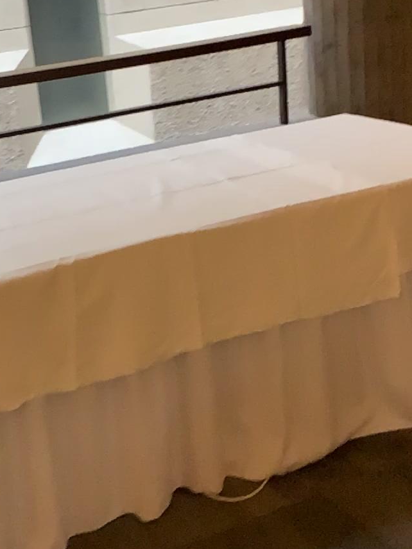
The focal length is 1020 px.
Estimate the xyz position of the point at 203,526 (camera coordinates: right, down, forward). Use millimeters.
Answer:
(-9, 635, 2634)

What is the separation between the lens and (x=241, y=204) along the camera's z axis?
2.70m

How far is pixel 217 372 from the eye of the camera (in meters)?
2.71

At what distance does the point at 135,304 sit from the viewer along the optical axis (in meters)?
2.51

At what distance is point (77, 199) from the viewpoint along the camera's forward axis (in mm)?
2870

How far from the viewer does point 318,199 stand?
2729mm

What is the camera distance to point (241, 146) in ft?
11.1

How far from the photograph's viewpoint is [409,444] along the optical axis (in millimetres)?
2974

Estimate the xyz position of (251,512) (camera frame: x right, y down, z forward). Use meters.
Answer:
(0.11, 0.61, 2.69)

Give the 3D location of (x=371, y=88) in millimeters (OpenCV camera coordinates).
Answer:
(745, -838, 4598)

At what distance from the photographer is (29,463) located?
8.22ft

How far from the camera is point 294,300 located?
273 centimetres
